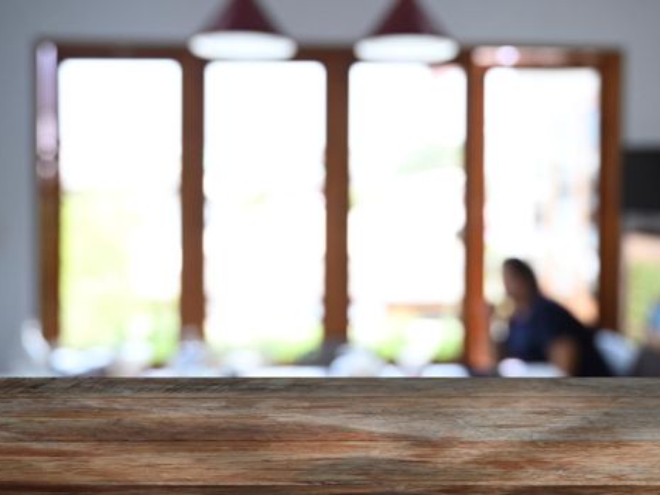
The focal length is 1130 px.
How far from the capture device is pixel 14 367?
151 inches

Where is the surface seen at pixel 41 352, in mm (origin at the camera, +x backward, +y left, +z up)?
(-4280, 1089, -398)

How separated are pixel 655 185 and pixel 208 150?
2.24 metres

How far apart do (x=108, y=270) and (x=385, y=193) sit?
4.80 feet

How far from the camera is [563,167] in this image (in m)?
5.94

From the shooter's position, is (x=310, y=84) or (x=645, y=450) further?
(x=310, y=84)

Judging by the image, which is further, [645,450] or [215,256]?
[215,256]

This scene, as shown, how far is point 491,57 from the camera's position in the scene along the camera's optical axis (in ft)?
19.0

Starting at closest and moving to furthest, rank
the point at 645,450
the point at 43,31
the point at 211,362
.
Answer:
the point at 645,450 → the point at 211,362 → the point at 43,31

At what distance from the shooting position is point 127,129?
18.5ft

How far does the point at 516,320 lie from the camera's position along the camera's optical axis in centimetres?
442

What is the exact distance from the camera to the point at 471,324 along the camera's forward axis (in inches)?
233

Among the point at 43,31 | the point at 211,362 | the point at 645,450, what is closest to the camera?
the point at 645,450

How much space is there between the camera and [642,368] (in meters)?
4.54

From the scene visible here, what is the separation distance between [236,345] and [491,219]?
1468 mm

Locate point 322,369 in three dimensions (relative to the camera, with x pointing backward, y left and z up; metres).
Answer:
(-4.30, 0.03, -0.46)

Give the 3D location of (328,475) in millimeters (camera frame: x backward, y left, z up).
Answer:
(-319, 0, -64)

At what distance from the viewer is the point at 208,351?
4097 mm

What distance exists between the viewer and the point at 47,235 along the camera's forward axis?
5631 millimetres

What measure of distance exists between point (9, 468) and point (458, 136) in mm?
5572

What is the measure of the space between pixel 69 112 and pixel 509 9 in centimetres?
224

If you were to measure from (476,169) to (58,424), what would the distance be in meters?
5.59

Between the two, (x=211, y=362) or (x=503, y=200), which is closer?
(x=211, y=362)
